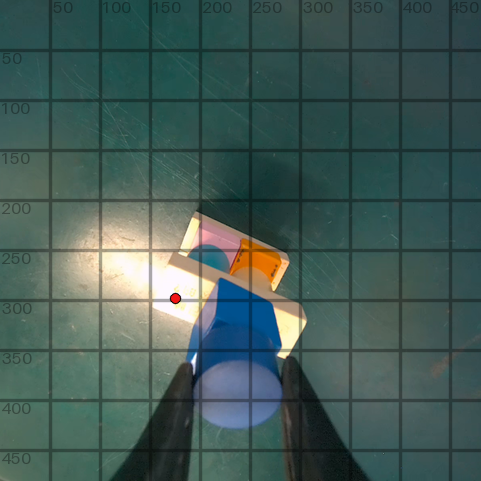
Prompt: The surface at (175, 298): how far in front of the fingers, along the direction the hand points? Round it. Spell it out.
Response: four centimetres

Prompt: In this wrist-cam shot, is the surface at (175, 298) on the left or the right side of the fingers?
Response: left

